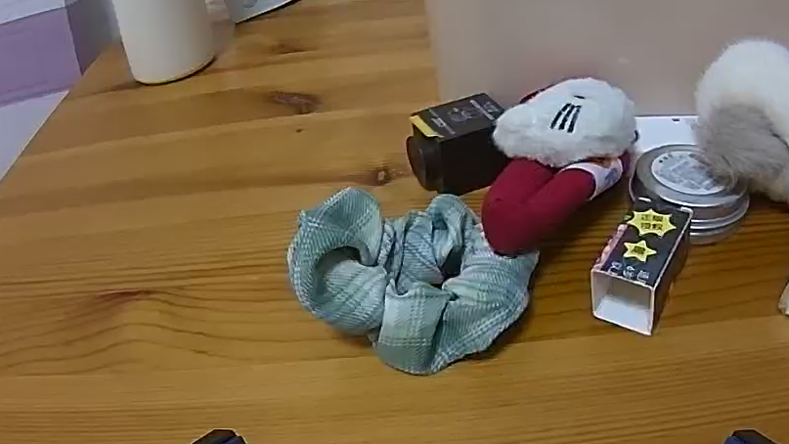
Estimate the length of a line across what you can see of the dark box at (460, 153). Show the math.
Actual size ≈ 4.3 cm
Edges: (447, 103), (470, 191)
Size in pixels = √((470 - 447)² + (191 - 103)²) = 91 px
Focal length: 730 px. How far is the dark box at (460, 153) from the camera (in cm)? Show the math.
Depth = focal length × actual size / size in pixels = 730 × 4.3 / 91 = 34.5 cm
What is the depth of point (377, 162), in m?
0.36
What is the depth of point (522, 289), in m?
0.26
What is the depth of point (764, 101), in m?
0.28
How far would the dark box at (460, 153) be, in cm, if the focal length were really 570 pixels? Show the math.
Depth = focal length × actual size / size in pixels = 570 × 4.3 / 91 = 26.9 cm
